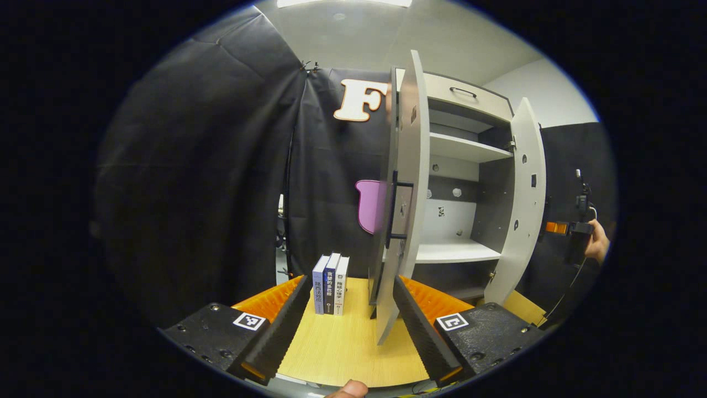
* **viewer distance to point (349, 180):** 82.0 cm
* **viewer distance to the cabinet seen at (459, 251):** 55.9 cm
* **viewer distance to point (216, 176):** 41.2 cm
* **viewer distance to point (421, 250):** 58.8 cm
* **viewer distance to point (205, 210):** 39.3 cm
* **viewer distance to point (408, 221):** 27.1 cm
